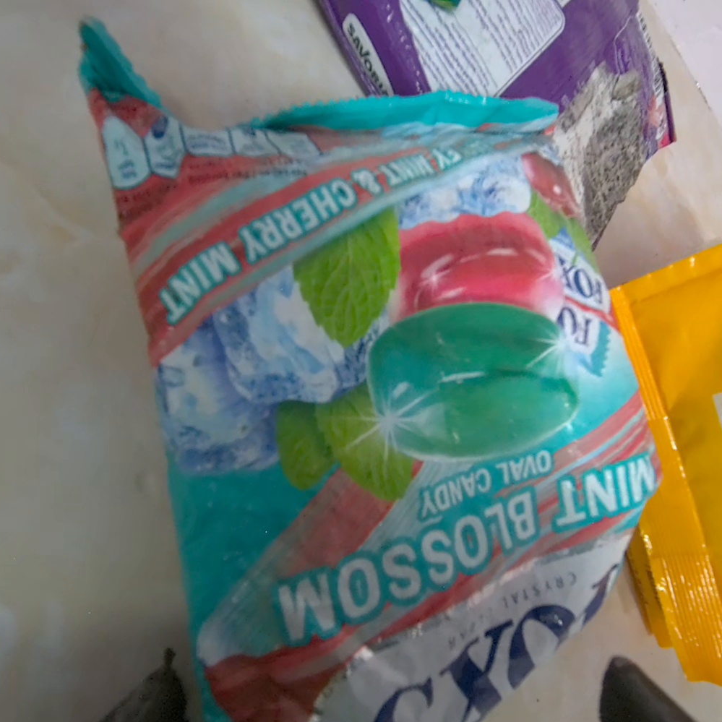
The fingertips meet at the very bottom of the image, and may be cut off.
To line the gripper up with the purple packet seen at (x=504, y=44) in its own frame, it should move 38 mm to the right and 115 mm up.
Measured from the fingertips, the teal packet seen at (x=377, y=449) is 44 mm away.
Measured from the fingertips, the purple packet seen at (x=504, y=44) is 170 mm away.
